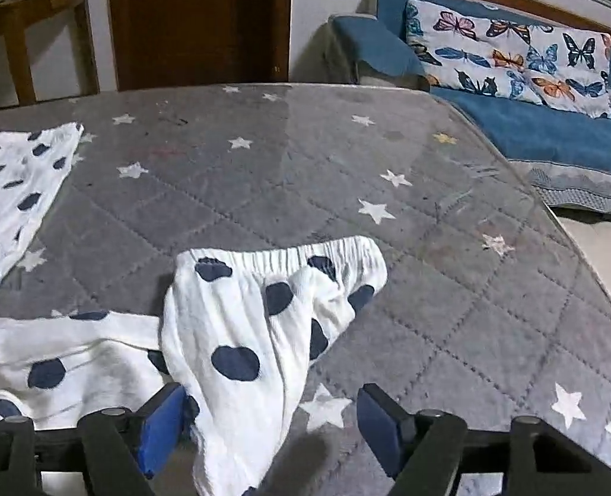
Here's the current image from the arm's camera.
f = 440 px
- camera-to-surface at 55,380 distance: 16.4 centimetres.
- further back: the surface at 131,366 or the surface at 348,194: The surface at 348,194.
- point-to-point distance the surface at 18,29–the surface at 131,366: 152.6 centimetres.
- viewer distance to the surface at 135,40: 194.2 centimetres.
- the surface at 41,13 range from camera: 126.3 centimetres.
